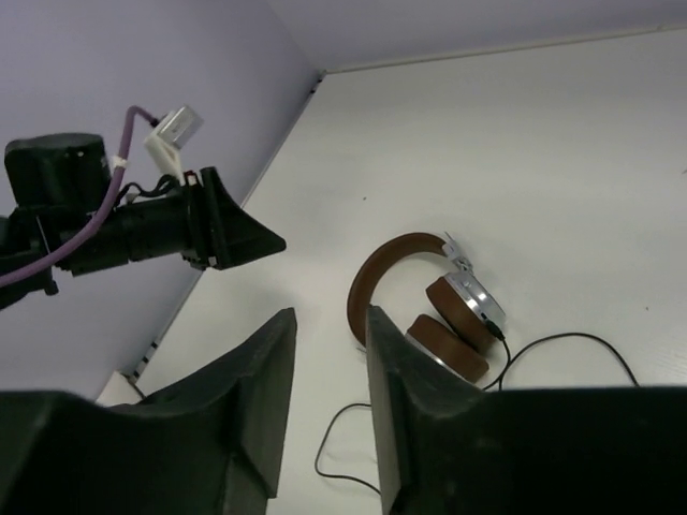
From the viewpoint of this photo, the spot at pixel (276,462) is 114 millimetres away.
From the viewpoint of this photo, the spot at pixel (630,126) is 444 millimetres away.
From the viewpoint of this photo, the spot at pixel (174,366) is 690 millimetres away.
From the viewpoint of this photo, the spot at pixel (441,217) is 529 millimetres away.
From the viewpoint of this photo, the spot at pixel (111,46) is 655 millimetres away.
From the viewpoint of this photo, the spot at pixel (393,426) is 79 millimetres away.
